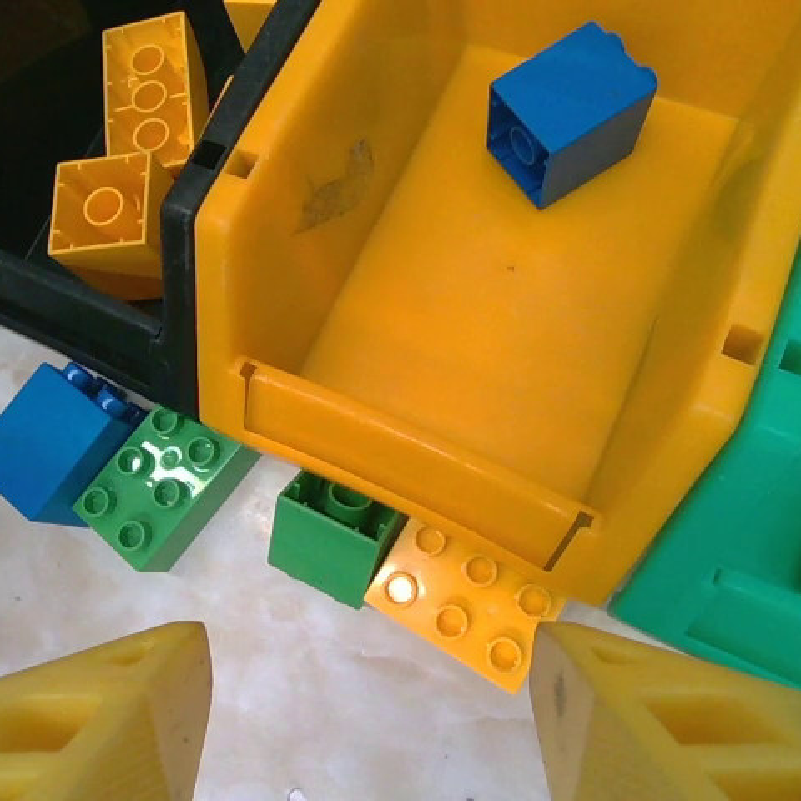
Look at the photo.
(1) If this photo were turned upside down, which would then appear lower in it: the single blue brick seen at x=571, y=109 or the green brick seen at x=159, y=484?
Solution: The single blue brick
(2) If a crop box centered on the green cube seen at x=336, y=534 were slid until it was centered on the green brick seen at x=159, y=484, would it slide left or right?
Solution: Left
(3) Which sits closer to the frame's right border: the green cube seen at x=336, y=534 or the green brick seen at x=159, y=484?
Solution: The green cube
